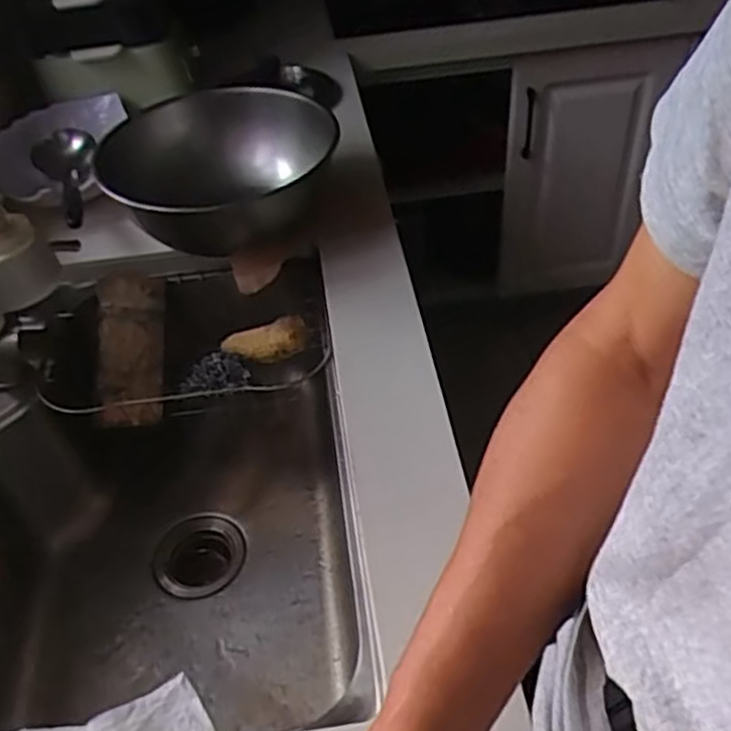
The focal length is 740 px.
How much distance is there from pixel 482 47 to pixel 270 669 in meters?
1.24

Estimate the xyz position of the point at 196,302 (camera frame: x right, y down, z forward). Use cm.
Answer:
(-21.1, -7.9, 92.1)

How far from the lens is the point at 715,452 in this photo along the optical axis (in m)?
0.26

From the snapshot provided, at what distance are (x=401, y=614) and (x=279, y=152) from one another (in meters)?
0.62

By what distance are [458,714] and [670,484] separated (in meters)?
0.15

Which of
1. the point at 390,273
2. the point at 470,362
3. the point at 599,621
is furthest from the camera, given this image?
the point at 470,362

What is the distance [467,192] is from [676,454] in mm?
1461

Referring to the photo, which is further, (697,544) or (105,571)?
(105,571)

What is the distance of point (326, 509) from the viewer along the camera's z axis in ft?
2.90

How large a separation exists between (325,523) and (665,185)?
0.65 metres

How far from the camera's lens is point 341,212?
3.028 feet

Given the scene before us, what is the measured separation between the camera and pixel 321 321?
0.87 metres

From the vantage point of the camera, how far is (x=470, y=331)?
175.8 cm

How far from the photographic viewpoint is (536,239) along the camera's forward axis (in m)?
1.79

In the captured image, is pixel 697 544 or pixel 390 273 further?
pixel 390 273

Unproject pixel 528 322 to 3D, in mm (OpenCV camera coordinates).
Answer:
(399, -105, 1807)

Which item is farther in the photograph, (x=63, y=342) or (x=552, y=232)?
(x=552, y=232)

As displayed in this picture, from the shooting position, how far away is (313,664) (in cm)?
75.7

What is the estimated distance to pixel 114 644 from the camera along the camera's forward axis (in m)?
0.78

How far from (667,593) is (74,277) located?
0.83 meters

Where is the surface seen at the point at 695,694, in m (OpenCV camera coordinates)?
(0.128, 0.128, 0.287)

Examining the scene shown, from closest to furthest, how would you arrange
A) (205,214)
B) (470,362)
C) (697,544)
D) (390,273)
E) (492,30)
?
(697,544) → (205,214) → (390,273) → (492,30) → (470,362)

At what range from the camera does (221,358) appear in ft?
2.87
